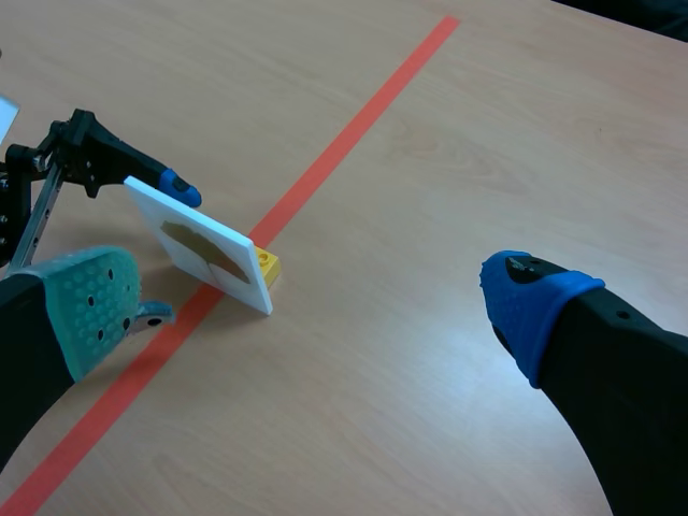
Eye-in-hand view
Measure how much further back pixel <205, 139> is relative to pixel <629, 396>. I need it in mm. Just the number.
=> 331
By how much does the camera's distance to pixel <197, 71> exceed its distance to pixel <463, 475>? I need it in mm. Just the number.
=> 184
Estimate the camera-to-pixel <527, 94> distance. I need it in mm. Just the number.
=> 426
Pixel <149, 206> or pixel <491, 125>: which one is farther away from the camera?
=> pixel <491, 125>
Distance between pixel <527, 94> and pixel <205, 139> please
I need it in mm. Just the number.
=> 325
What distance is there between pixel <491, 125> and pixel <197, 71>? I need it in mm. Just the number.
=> 313
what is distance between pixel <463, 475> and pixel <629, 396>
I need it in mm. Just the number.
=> 227
